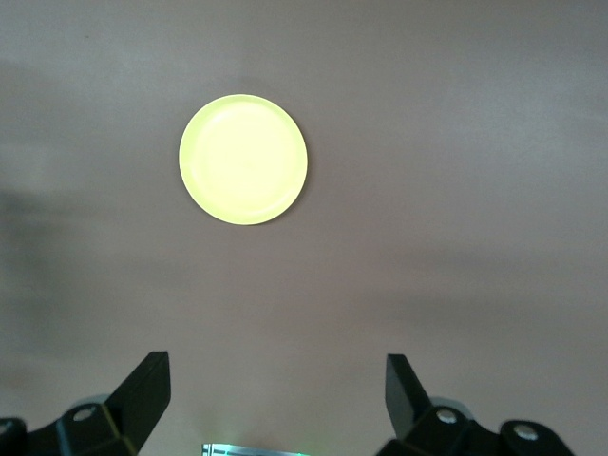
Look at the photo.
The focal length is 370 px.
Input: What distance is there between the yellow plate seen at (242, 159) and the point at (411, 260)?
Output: 0.298m
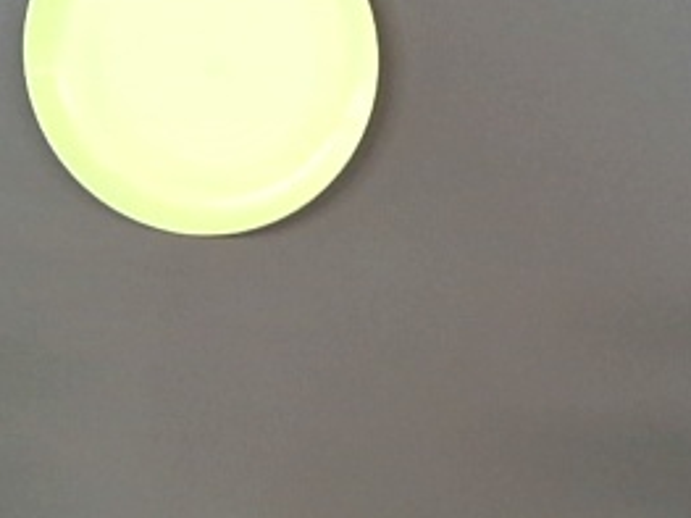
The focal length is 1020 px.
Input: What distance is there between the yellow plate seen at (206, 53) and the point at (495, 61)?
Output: 0.153m
